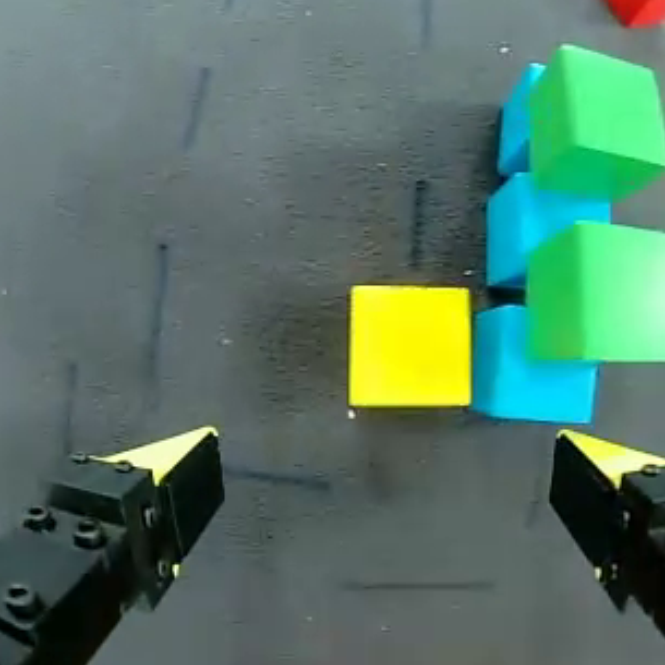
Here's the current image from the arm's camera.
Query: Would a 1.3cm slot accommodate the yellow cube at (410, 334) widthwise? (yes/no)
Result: No
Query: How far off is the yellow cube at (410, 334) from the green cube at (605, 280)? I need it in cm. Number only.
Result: 4.8
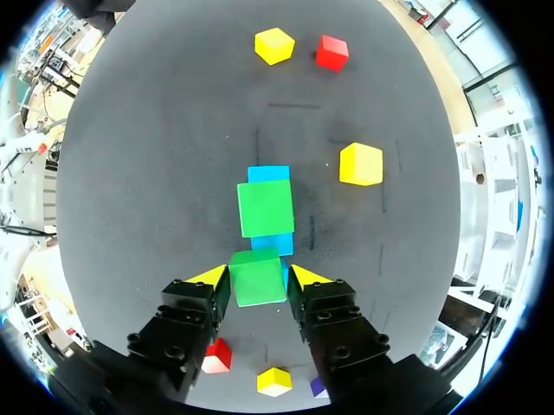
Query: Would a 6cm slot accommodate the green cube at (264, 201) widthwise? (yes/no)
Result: Yes
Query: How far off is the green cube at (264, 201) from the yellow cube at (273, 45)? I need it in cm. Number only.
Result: 15.7
